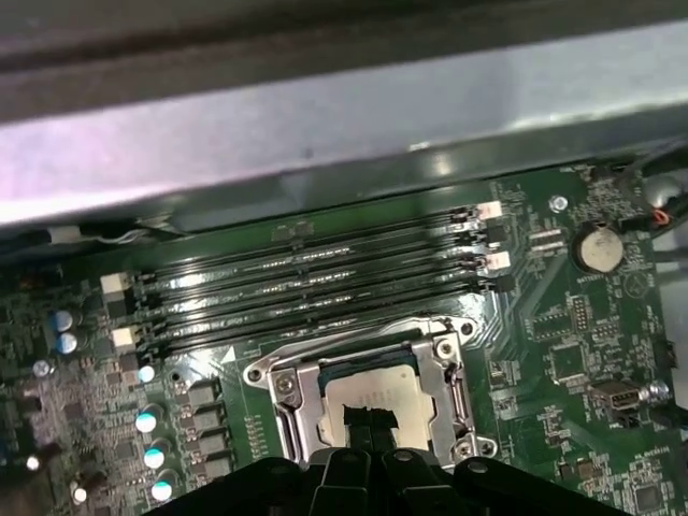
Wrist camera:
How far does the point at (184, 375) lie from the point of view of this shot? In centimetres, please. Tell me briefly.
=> From the viewpoint of this photo, the point at (184, 375) is 17.9cm away.
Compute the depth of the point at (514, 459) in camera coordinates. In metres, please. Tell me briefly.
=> Along the camera's viewing axis, the point at (514, 459) is 0.195m out.
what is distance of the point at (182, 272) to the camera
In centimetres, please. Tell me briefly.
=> The point at (182, 272) lies at roughly 17.5cm from the camera.
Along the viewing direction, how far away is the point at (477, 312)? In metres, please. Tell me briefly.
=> The point at (477, 312) lies at roughly 0.190m from the camera.
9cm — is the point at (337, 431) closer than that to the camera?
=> No
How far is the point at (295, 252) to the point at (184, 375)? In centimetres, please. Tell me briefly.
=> The distance of the point at (295, 252) from the point at (184, 375) is about 7.0cm.
